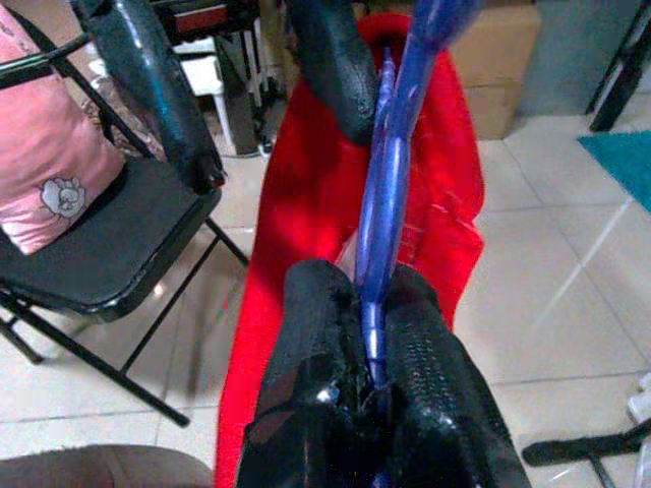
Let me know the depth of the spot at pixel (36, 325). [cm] 73.3 cm
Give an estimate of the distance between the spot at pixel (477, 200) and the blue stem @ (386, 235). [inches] 3.3 in
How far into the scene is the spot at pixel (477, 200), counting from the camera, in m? 0.147 m
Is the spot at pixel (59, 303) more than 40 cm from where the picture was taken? yes
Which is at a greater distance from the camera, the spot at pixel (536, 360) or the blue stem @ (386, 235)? the spot at pixel (536, 360)
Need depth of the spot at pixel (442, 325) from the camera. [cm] 7.2 cm
